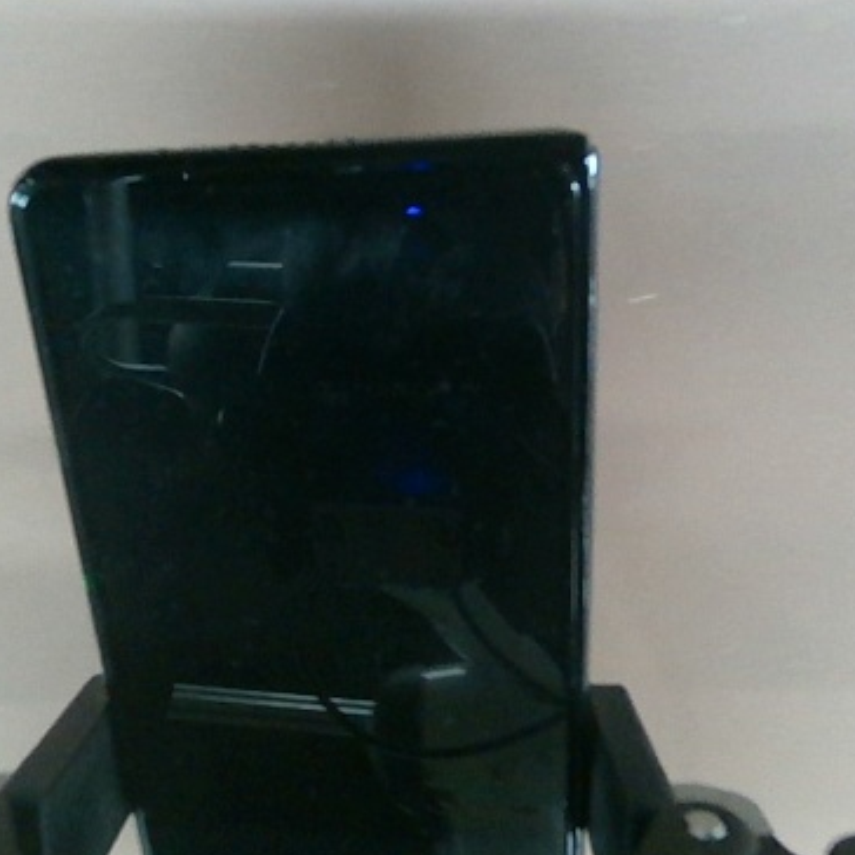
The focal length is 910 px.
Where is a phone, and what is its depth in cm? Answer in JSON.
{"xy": [318, 351], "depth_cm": 10.9}
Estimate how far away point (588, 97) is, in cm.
20.1
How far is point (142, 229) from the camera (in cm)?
10.5
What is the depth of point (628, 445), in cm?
23.7
